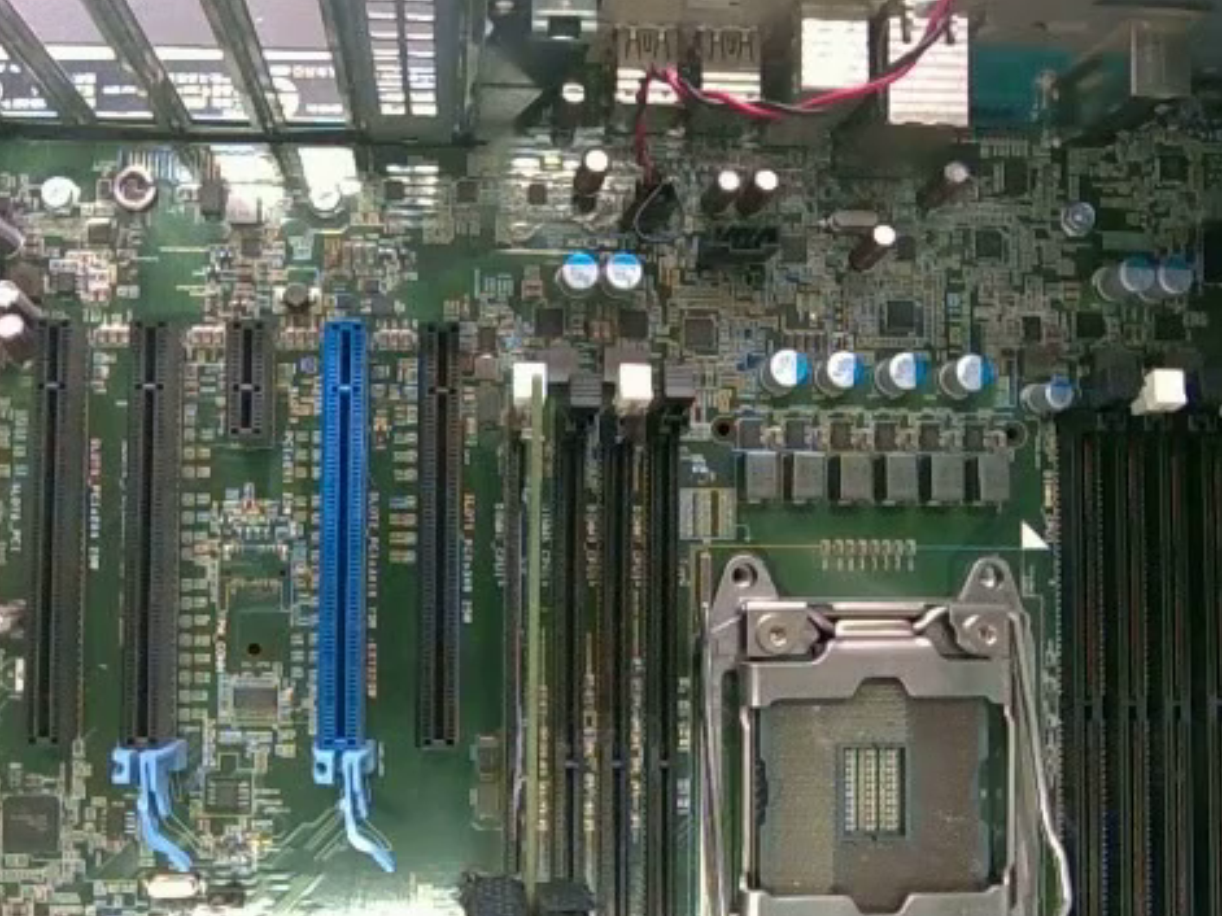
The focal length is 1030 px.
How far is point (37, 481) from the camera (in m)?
0.214
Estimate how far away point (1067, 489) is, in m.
0.228
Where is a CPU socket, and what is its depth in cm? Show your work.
Pixel: (880, 842)
Edge pixels: (702, 788), (1047, 792)
Span in pixels = √((1047 − 702)² + (792 − 788)²) = 345 px
Actual span ≈ 7.7 cm
Depth = focal length × actual span / span in pixels = 1030 × 7.7 / 345 = 23.0 cm
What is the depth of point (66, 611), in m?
0.217
